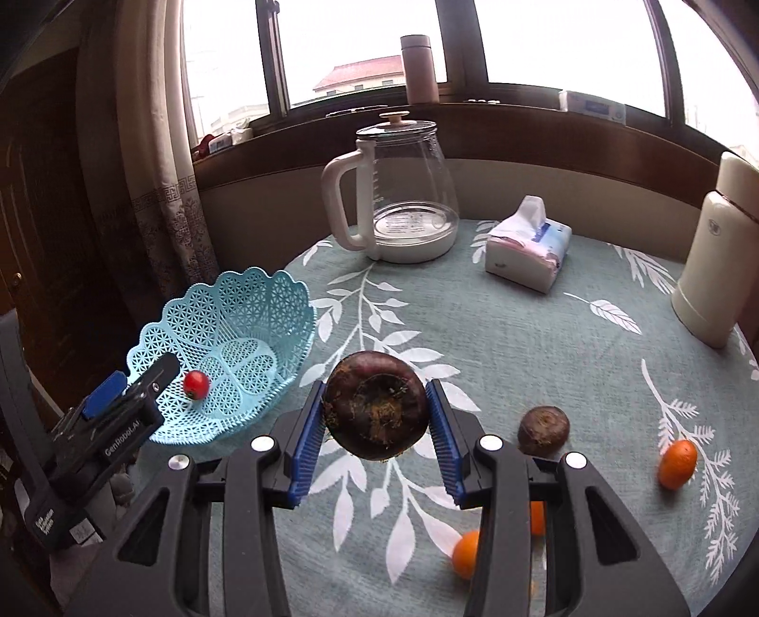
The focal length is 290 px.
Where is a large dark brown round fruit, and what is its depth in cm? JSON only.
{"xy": [377, 411], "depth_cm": 10.0}
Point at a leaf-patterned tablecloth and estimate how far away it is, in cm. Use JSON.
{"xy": [498, 332], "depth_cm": 27.0}
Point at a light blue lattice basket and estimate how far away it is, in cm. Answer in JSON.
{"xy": [266, 304], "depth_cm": 30.9}
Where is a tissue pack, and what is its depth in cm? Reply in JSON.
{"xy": [527, 257], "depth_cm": 30.7}
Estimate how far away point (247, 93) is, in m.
0.70
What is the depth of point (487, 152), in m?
0.47
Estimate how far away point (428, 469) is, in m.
0.18
